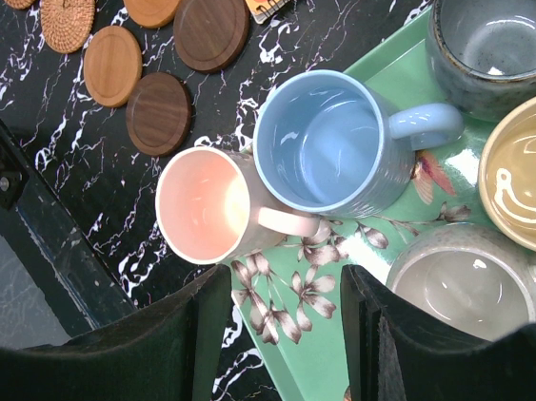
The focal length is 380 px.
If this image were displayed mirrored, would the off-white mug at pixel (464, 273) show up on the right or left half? Left
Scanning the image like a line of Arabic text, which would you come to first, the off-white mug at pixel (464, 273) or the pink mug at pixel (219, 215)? The off-white mug
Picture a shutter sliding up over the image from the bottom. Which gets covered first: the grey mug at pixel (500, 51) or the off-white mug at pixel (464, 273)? The off-white mug
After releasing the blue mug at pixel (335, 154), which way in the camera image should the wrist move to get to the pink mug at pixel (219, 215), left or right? Left
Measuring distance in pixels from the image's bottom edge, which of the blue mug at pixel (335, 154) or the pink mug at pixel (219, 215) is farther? The blue mug
